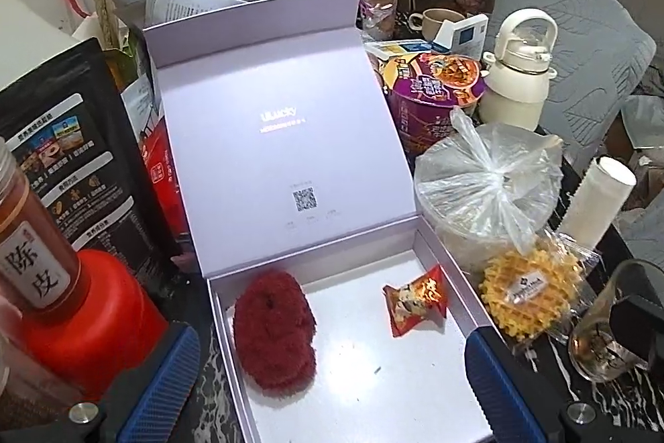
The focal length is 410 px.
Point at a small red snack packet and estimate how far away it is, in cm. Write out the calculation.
Pixel: (417, 300)
Endpoints: (388, 313), (447, 289)
Size in the image = √((447 − 388)² + (313 − 289)²) = 64 px
Real size ≈ 6.0 cm
Depth = focal length × real size / size in the image = 410 × 6.0 / 64 = 38.4 cm
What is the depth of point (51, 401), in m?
0.19
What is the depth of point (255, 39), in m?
0.40
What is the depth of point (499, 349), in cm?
9.8
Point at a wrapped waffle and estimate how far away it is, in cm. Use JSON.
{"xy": [528, 293], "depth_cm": 35.4}
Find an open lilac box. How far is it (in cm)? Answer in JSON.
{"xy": [390, 441], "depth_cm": 31.3}
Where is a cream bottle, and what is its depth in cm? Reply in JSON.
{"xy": [521, 64], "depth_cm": 48.2}
